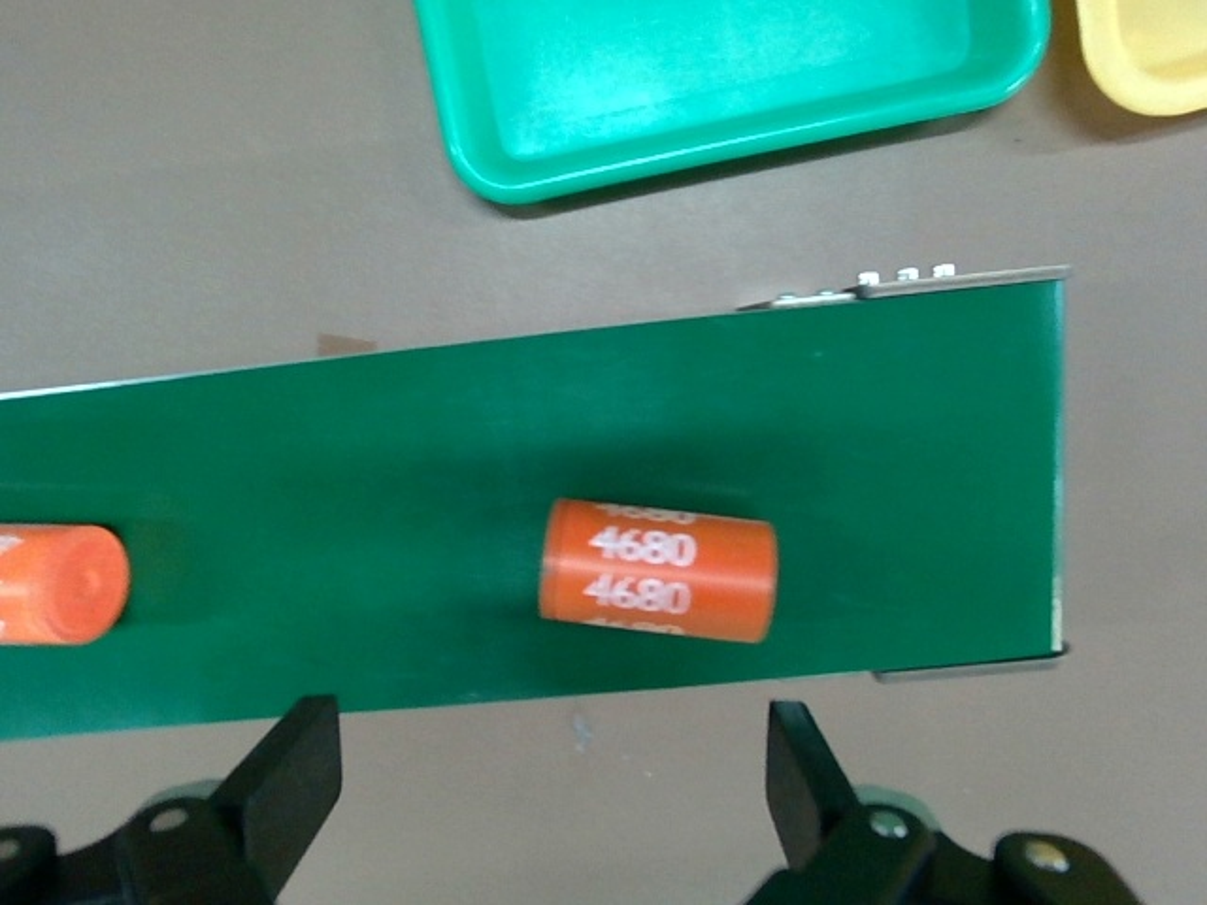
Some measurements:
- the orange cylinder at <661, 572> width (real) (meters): 0.04
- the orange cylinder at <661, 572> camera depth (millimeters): 248
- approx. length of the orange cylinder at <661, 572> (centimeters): 8
